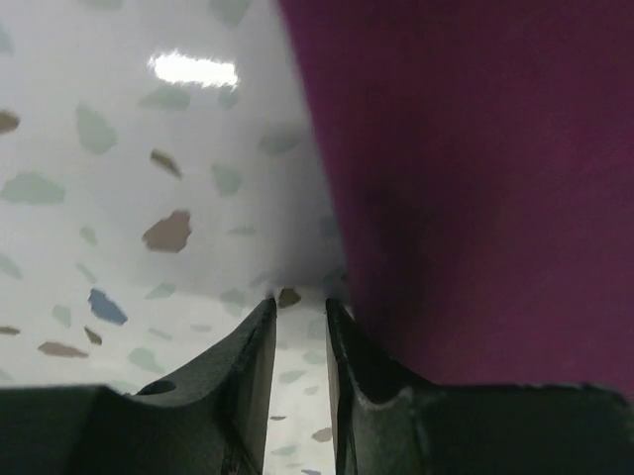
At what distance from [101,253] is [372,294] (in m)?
0.10

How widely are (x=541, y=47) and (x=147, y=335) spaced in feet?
0.56

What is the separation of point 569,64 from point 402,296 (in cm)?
8.6

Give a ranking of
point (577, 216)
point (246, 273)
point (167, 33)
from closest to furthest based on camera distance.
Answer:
point (167, 33)
point (577, 216)
point (246, 273)

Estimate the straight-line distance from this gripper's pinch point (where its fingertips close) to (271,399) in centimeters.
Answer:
7.8

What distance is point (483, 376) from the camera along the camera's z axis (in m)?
0.17

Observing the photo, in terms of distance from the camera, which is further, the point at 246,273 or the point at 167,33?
the point at 246,273

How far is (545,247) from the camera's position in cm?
12.6

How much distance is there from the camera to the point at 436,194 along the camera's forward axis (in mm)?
115

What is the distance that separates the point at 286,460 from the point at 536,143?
0.791 feet

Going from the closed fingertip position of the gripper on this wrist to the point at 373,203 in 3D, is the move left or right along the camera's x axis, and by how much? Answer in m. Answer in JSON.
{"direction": "right", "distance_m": 0.023}

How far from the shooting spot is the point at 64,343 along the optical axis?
0.555ft

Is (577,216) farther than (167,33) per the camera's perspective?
Yes

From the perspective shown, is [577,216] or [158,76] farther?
[577,216]

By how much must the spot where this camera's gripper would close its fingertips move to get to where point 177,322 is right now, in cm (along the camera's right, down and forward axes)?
(-5.2, 0.9, 1.0)

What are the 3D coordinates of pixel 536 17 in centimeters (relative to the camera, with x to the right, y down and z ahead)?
(4.7, -4.9, 8.4)

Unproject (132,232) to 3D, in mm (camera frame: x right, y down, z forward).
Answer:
(-63, -3, 127)

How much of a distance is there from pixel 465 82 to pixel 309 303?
0.09 m

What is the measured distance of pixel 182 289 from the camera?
145 millimetres

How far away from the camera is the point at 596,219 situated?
0.388ft

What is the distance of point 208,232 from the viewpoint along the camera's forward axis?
0.415 ft

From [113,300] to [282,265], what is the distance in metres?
0.07

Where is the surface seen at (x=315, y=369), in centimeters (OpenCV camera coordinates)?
(-0.4, 6.0, 17.9)

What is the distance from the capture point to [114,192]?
0.12 meters

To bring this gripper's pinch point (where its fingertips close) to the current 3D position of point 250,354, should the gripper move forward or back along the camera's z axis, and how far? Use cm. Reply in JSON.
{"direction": "back", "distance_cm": 5.5}

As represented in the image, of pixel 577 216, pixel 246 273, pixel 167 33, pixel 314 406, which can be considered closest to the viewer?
pixel 167 33

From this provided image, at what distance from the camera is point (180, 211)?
0.398ft
